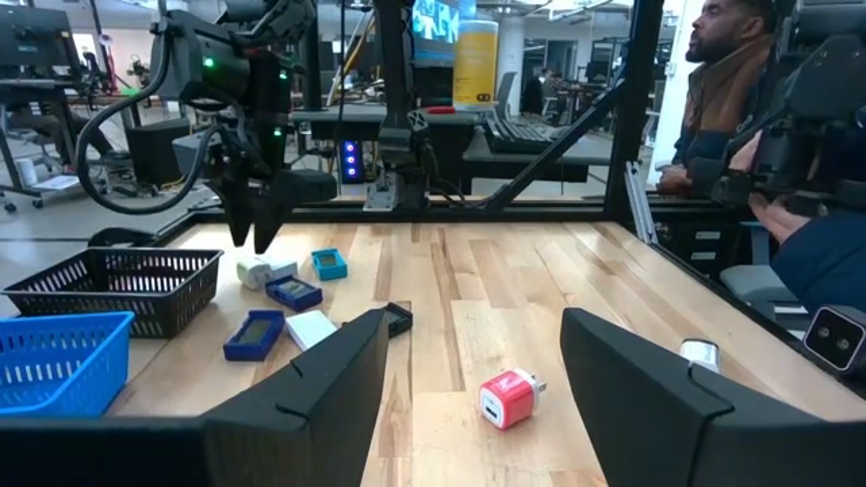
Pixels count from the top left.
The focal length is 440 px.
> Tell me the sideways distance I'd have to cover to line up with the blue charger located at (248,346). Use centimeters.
left by 17.7cm
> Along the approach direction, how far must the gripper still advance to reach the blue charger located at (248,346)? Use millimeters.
234mm
